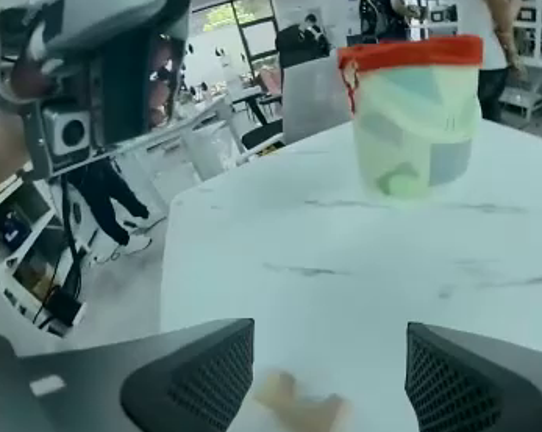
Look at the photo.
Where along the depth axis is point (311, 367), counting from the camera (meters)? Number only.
0.180
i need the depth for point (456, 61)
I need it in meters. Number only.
0.160
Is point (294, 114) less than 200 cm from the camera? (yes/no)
Yes
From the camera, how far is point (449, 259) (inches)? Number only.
7.7
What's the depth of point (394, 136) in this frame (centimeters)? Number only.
24.2
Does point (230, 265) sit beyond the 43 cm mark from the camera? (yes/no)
No
